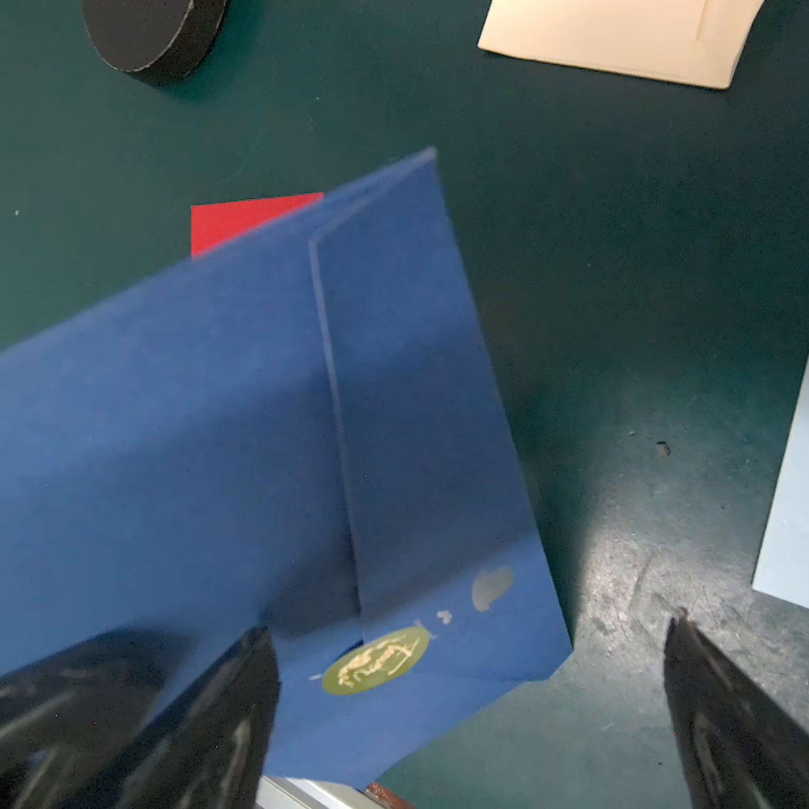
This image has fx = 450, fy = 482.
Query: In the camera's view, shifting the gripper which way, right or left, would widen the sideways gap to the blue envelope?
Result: right
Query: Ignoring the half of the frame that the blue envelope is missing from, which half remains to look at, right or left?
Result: left
